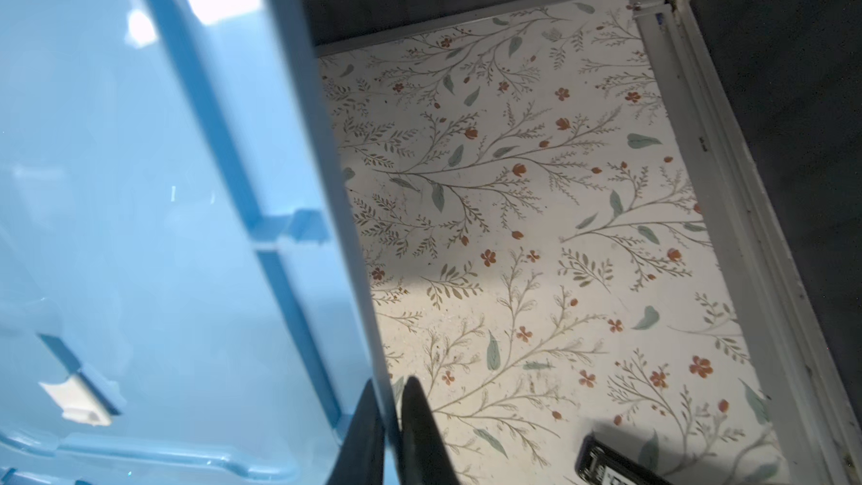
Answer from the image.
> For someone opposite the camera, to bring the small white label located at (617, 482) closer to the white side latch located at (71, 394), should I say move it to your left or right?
right
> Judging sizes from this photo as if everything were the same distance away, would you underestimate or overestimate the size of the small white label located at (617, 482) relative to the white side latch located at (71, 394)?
underestimate
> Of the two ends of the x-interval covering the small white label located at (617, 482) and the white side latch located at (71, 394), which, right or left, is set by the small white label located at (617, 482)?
right
